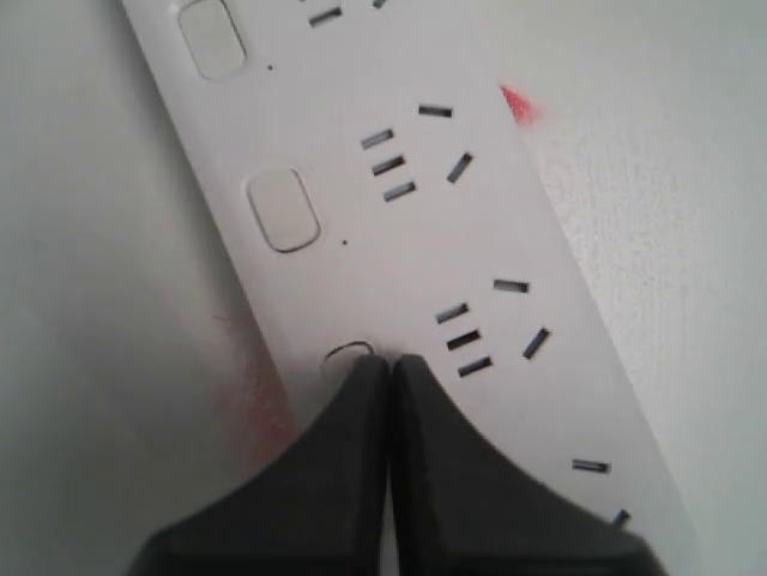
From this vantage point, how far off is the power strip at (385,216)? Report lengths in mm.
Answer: approx. 131 mm
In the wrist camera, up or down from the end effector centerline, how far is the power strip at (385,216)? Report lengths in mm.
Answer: up: 37 mm
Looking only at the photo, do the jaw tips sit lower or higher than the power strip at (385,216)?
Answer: lower
